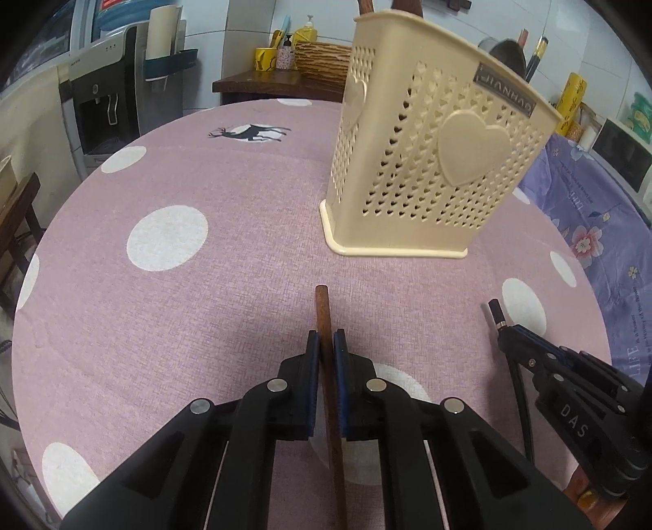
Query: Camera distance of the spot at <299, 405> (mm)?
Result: It's roughly 69 mm from the lens.
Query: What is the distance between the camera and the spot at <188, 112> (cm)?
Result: 66.5 cm from the camera.
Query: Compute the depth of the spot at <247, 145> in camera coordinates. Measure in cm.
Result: Around 26.1 cm.
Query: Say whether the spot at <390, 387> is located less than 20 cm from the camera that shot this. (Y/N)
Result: Y
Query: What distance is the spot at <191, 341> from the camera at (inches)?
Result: Its depth is about 4.7 in.
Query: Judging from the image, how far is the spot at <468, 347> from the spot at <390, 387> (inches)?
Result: ~4.3 in
